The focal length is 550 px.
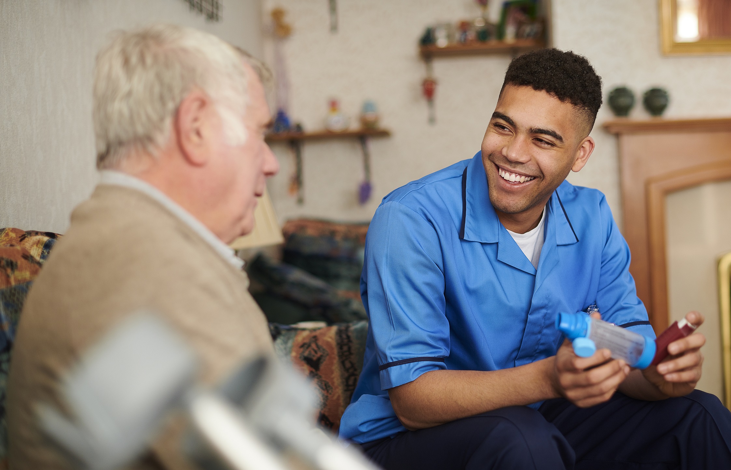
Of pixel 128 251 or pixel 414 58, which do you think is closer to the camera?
pixel 128 251

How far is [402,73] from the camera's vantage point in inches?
138

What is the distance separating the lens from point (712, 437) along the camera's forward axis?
1.12 m

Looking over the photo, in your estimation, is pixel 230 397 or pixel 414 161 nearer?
pixel 230 397

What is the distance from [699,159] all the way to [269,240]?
7.45 feet

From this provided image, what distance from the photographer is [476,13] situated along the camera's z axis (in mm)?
3418

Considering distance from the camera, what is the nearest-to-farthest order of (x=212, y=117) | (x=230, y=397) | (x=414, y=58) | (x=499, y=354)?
(x=230, y=397)
(x=212, y=117)
(x=499, y=354)
(x=414, y=58)

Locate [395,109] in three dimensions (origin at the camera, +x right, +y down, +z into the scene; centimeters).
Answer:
(20, -81, 354)

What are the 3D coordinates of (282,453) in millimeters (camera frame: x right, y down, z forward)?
(-67, 177, 446)

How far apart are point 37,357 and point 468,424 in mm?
715

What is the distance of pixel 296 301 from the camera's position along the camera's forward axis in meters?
2.58

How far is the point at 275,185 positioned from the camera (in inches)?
144

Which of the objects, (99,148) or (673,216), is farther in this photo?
(673,216)

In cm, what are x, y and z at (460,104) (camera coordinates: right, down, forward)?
(60, -82, 348)

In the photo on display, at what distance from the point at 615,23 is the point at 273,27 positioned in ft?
6.72

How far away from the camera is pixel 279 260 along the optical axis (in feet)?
11.4

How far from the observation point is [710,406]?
1.14 m

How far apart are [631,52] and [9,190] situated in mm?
2894

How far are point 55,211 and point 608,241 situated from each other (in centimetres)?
142

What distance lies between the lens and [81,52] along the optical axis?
1.60 m

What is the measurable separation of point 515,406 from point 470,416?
0.27ft

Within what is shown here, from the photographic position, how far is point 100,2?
5.66 feet

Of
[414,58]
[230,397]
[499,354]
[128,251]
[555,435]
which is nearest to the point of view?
[230,397]
